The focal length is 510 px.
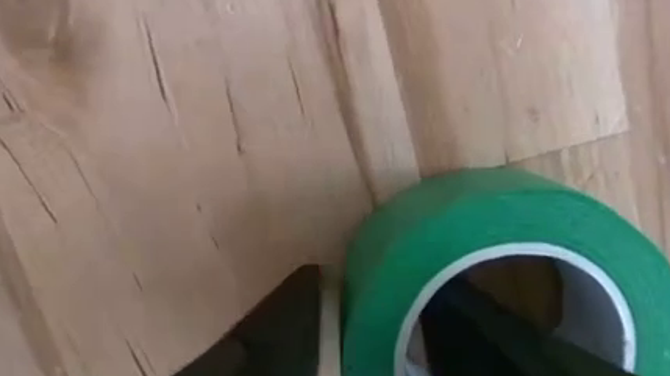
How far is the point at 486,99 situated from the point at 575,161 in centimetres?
2.3

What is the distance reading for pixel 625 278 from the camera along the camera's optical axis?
0.268 ft

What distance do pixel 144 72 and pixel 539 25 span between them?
0.078 m

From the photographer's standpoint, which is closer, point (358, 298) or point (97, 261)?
point (358, 298)

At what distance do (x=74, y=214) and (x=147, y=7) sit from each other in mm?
46

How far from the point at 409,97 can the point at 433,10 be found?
0.017 metres

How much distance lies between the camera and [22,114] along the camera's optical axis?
0.333 feet

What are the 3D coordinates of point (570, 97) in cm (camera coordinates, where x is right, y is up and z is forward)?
(4.7, 1.8, 10.2)

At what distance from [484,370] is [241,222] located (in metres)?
0.057

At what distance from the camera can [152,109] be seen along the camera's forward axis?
101mm

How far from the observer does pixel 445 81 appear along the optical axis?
101mm

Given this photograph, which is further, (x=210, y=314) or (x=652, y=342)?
(x=210, y=314)

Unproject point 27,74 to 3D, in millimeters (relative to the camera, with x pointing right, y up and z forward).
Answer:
(-62, 23, 100)

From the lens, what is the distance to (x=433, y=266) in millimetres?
81

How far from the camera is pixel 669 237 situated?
0.107 metres

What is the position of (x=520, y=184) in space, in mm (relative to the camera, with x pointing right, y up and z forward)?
(31, 0, 83)

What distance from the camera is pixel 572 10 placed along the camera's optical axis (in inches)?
3.87

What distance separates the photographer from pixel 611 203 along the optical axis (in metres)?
0.106

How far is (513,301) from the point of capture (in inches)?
4.16

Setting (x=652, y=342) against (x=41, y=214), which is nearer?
(x=652, y=342)
